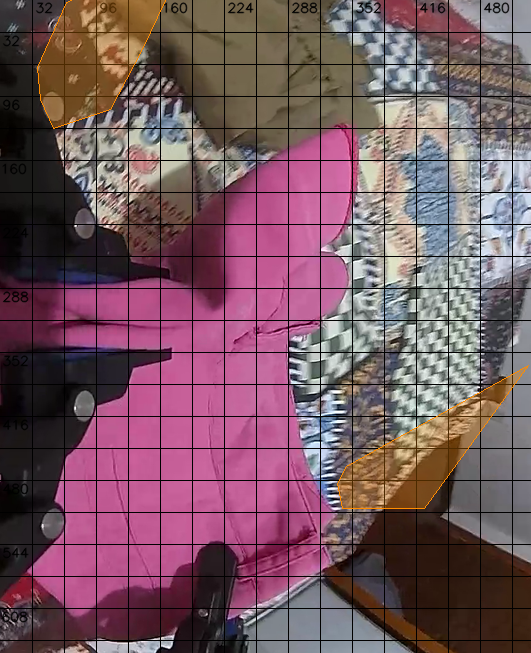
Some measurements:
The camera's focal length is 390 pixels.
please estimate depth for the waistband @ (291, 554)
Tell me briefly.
18.5 centimeters.
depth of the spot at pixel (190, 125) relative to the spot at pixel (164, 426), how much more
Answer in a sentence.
The spot at pixel (190, 125) sits 3.2 centimeters further back.
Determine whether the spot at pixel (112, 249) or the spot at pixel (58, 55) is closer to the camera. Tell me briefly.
Looks like the spot at pixel (112, 249).
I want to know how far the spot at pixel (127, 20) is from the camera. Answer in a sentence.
It's 16.5 centimeters away.
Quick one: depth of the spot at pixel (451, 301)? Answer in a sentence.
That's 45.2 centimeters.
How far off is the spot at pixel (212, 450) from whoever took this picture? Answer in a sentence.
The camera is 17.8 centimeters from the spot at pixel (212, 450).
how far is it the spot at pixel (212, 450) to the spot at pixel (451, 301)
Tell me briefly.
39.0 centimeters or so.
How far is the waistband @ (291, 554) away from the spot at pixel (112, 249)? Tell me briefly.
Best guess: 18.1 centimeters.
